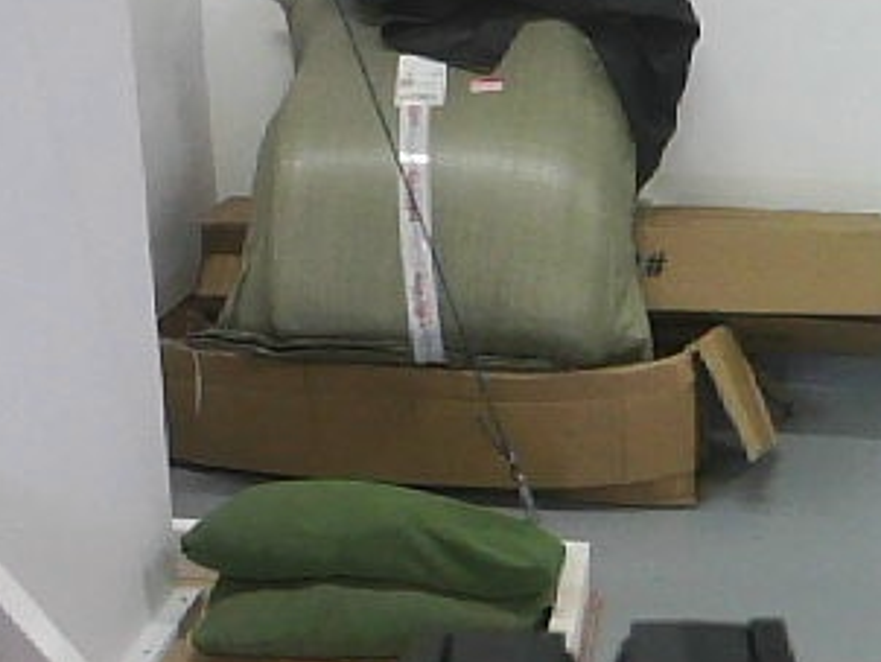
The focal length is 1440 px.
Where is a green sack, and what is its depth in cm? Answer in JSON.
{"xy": [284, 532], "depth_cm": 179.2}
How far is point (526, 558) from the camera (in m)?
1.768
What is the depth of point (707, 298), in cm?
239.7
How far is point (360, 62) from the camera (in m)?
2.166
